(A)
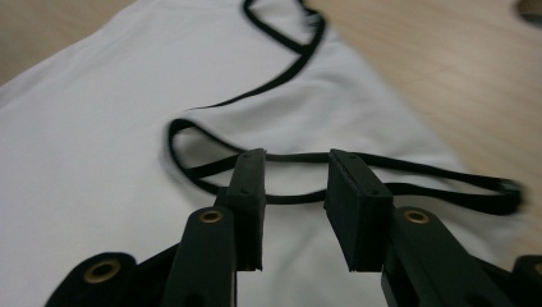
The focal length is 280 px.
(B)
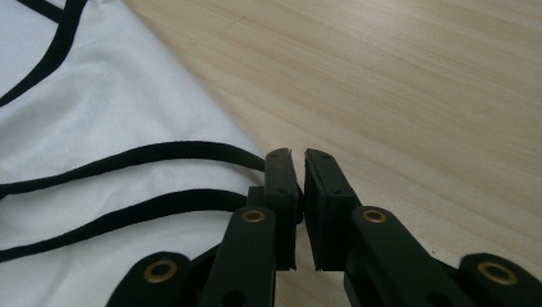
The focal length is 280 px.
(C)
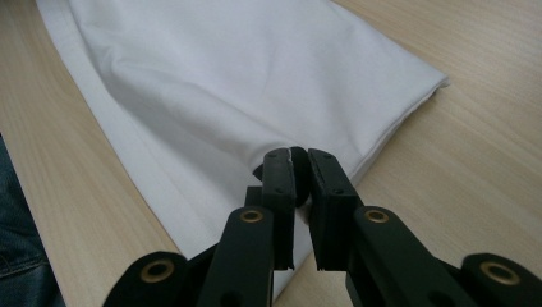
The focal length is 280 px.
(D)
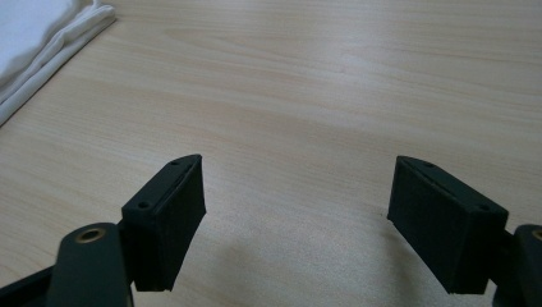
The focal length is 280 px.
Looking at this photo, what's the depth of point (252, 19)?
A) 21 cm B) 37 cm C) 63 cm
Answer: A
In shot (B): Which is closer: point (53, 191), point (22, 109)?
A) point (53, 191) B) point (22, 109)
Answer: A
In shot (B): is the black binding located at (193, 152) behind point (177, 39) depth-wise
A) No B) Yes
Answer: A
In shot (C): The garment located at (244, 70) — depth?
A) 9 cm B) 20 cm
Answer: B
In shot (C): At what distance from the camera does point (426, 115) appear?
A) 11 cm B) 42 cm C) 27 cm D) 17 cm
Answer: D
